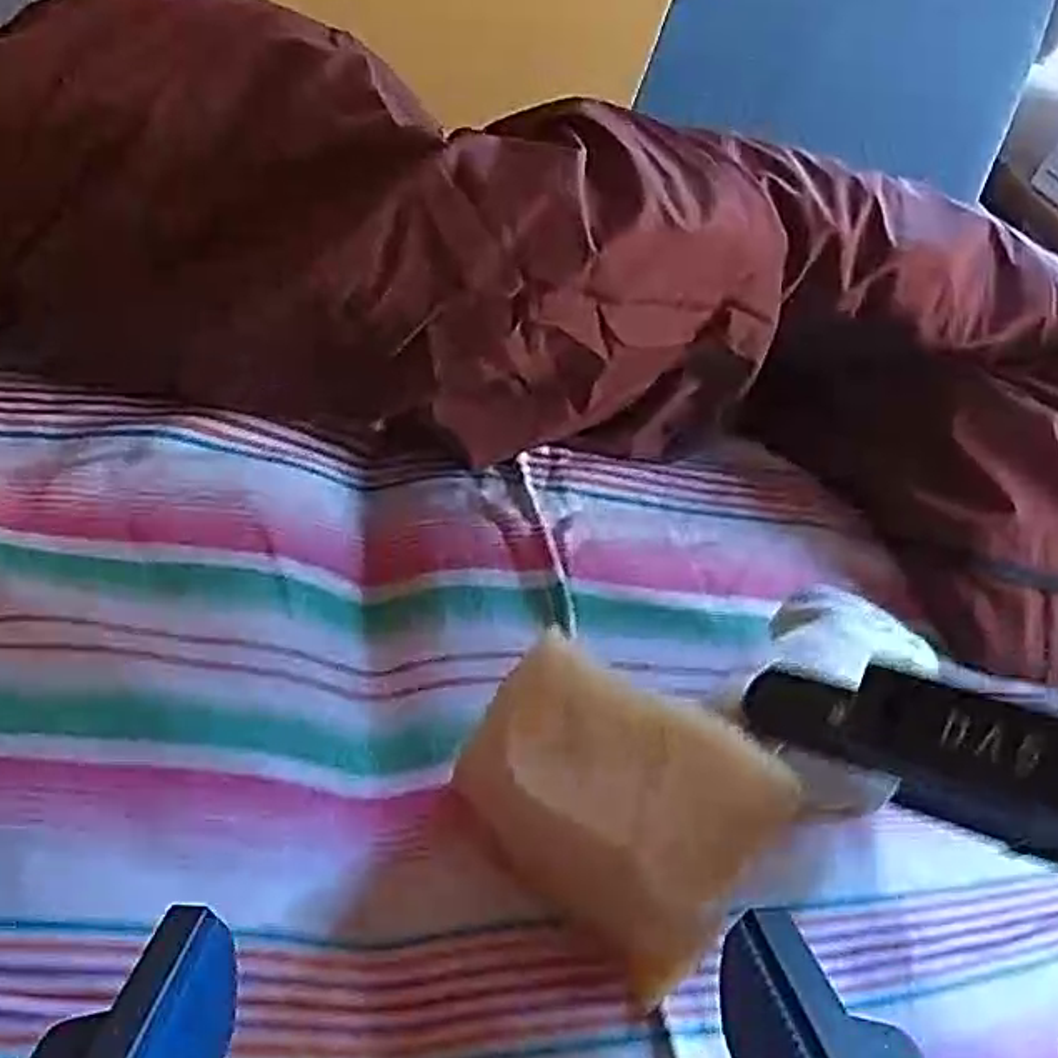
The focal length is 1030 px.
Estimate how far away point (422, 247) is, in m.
0.243
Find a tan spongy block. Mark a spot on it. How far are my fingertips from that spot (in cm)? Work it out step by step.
Where the fingertips would meet: pixel (473, 918), depth: about 13.1 cm
Tan spongy block: pixel (623, 800), depth: about 19.1 cm
Ahead = object depth - fingertip depth = 19.1 - 13.1 = 6.0 cm
Right of the fingertips: about 2.8 cm
Down from the fingertips: about -0.7 cm
Total distance = sqrt(ahead^2 + right^2 + down^2) = sqrt(6.0^2 + 2.8^2 + (-0.7)^2) = 6.7 cm
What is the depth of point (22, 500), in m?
0.255
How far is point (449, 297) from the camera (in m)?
0.253
